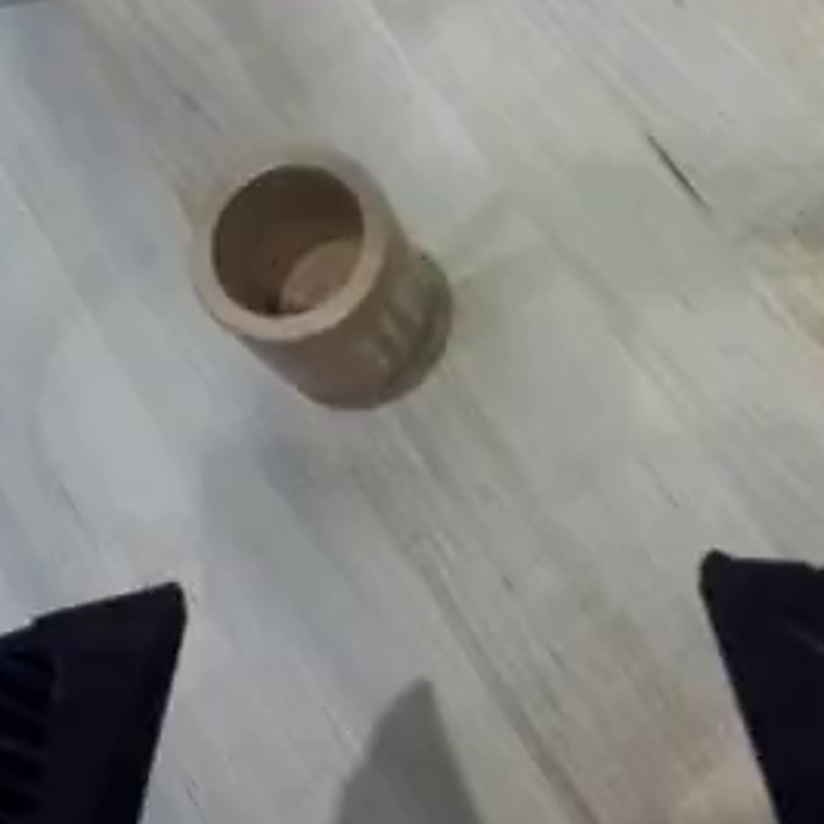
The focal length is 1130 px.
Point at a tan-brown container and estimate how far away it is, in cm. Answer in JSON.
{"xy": [286, 221], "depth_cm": 33.4}
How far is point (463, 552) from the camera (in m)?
0.340
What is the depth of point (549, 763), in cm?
32.2
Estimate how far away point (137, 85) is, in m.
0.398
